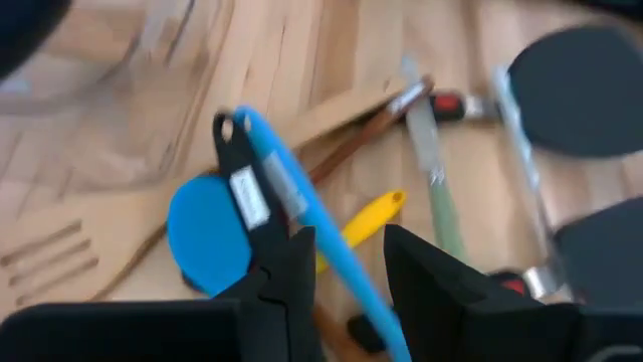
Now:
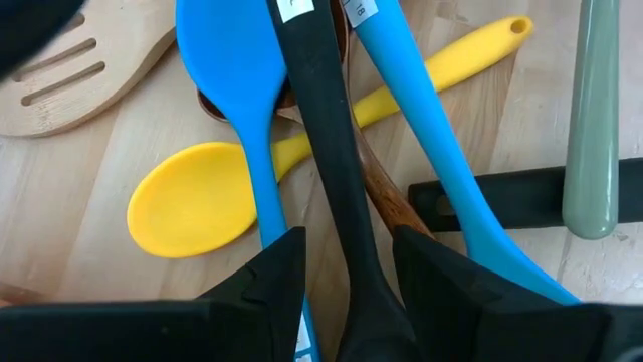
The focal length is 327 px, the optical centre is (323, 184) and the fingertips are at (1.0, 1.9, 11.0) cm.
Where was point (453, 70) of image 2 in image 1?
[362, 231]
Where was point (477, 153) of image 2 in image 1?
[385, 288]
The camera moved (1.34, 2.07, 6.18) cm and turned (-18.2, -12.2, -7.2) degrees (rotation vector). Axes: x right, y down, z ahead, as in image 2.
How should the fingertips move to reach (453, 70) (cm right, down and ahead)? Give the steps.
In image 1: (362, 231)
Lens distortion: small
With the camera's turn undone = (362, 231) rotated by (18.2, 12.2, 7.2) degrees = (436, 135)
Parallax in y = 135 - 70 = 65 px
Pixels from centre = 135 - 184 = -49 px
Depth = (focal length * move down - pixels from centre * move ahead) / parallax = (327 * 2.07 - (-49) * 6.18) / 65 = (676.89 - (-302.82)) / 65 = 979.71 / 65 = 15.1 cm
Right of the camera = (x - centre x) * depth / focal length = (453 - 323) * 15.1 / 327 = 6.0 cm
Down from the camera = (y - centre y) * depth / focal length = (70 - 184) * 15.1 / 327 = -5.3 cm
Offset = (right, down, depth) - fingertips = (6.0, -5.3, 15.1) - (1.0, 1.9, 11.0) = (5.0, -7.2, 4.1) cm
Between the fingers? no
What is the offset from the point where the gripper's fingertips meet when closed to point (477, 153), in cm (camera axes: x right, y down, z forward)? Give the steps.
In image 1: (385, 288)
Lens distortion: small
With the camera's turn undone = (385, 288) rotated by (18.2, 12.2, 7.2) degrees = (449, 195)
Parallax in y = 195 - 153 = 42 px
Pixels from centre = 195 - 184 = 11 px
Depth = (focal length * move down - pixels from centre * move ahead) / parallax = (327 * 2.07 - 11 * 6.18) / 42 = (676.89 - 67.98) / 42 = 608.91 / 42 = 14.5 cm
Right of the camera = (x - centre x) * depth / focal length = (477 - 323) * 14.5 / 327 = 6.8 cm
Down from the camera = (y - centre y) * depth / focal length = (153 - 184) * 14.5 / 327 = -1.4 cm
Offset = (right, down, depth) - fingertips = (6.8, -1.4, 14.5) - (1.0, 1.9, 11.0) = (5.8, -3.3, 3.5) cm
Between the fingers? no
